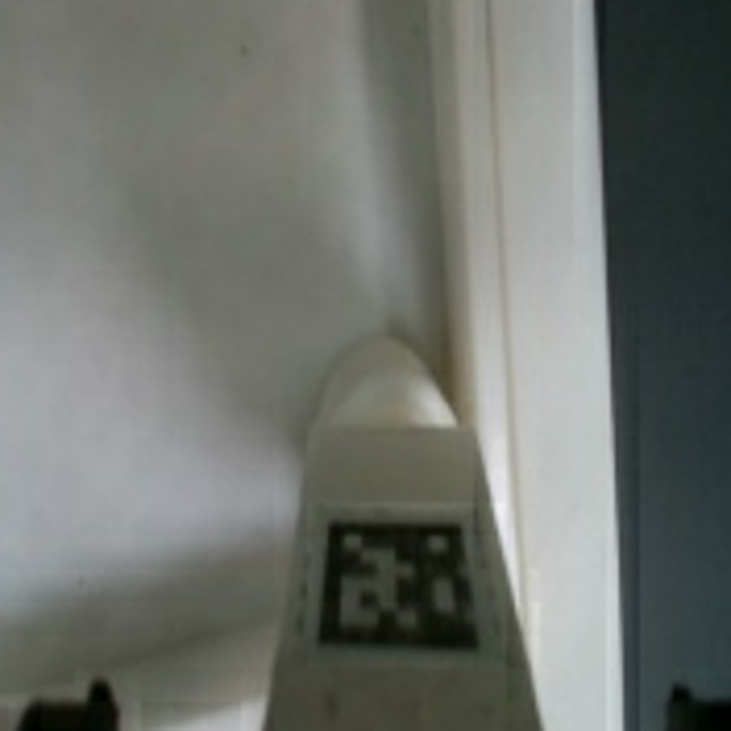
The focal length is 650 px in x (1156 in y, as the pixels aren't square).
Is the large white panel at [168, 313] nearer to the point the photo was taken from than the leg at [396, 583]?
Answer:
no
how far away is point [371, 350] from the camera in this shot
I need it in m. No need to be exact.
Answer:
0.15 m
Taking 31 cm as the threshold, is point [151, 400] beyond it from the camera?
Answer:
no
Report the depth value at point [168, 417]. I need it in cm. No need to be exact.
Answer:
15 cm
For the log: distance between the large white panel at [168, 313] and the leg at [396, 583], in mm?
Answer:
84 mm
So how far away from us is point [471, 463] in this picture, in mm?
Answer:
108 mm
